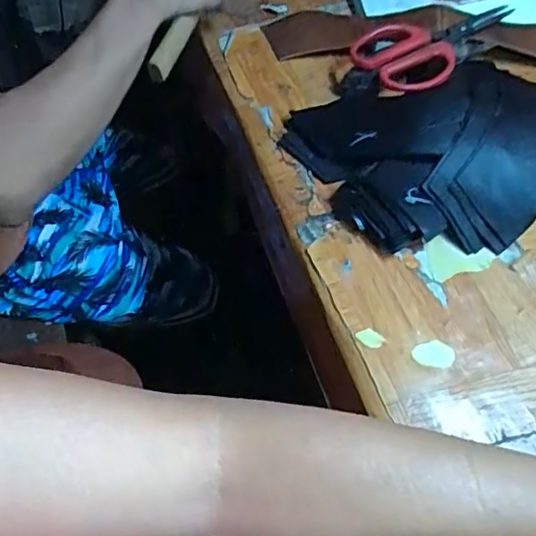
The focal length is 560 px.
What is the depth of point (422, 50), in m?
0.548
